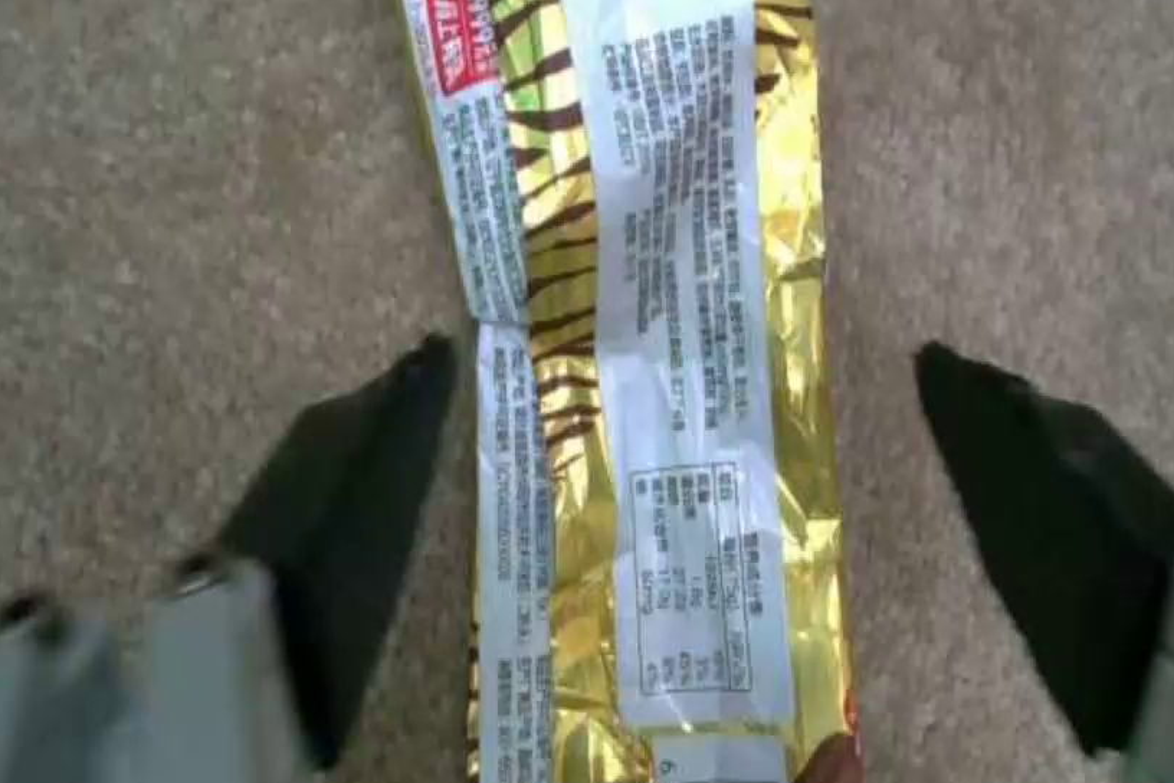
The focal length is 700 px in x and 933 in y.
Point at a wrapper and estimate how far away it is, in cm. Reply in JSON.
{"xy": [648, 2], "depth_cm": 12.8}
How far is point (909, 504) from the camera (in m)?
0.17
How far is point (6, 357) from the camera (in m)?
0.12
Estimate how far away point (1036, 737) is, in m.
0.17
